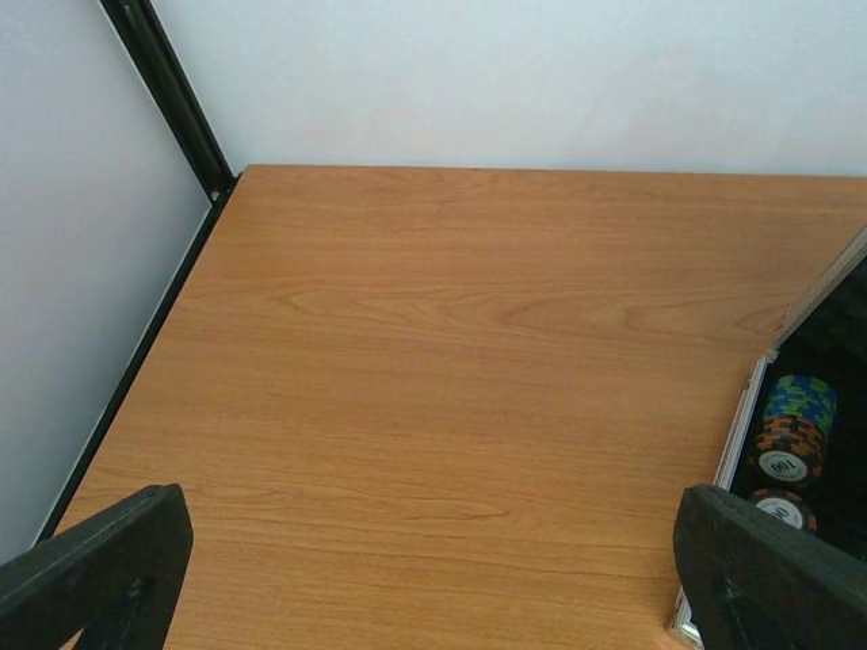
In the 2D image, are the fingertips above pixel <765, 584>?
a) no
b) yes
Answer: b)
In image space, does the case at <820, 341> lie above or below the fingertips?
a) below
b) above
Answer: b)
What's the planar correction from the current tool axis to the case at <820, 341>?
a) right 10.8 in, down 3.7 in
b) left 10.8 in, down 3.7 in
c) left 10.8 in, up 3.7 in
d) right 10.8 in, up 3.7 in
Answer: a)
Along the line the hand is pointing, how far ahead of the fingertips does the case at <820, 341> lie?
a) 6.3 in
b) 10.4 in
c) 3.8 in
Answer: b)
